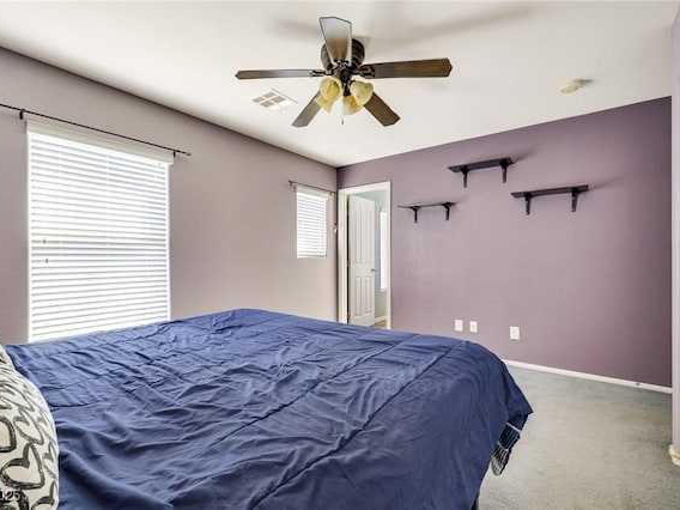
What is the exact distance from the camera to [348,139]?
3.85m

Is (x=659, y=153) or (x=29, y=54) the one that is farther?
(x=659, y=153)

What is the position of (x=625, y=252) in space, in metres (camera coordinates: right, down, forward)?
(2.52, -0.03, 3.02)

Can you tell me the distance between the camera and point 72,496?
2.04ft

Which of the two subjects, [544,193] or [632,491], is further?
[544,193]

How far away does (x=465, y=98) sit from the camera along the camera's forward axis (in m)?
2.86

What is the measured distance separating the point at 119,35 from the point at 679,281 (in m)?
3.50

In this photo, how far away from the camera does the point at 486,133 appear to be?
3.68 m

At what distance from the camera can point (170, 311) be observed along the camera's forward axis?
302 centimetres

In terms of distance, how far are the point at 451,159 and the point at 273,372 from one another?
350cm

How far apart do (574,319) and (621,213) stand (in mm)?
1041

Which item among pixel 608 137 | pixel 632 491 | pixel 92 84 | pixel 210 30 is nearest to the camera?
pixel 632 491

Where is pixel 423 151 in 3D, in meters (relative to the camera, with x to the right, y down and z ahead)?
(1.04, -1.29, 4.23)

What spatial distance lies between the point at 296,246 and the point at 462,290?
2.09m

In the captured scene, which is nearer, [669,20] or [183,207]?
[669,20]

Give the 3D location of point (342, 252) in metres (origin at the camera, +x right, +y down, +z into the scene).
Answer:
(0.04, -0.04, 5.01)

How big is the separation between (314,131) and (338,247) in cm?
189

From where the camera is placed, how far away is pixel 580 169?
3.25m

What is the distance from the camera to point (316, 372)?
4.21 ft

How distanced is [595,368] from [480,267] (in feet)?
4.46

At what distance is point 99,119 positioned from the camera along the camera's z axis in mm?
2573

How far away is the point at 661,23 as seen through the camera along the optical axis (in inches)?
77.5

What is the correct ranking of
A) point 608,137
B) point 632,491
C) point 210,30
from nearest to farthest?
point 632,491 < point 210,30 < point 608,137
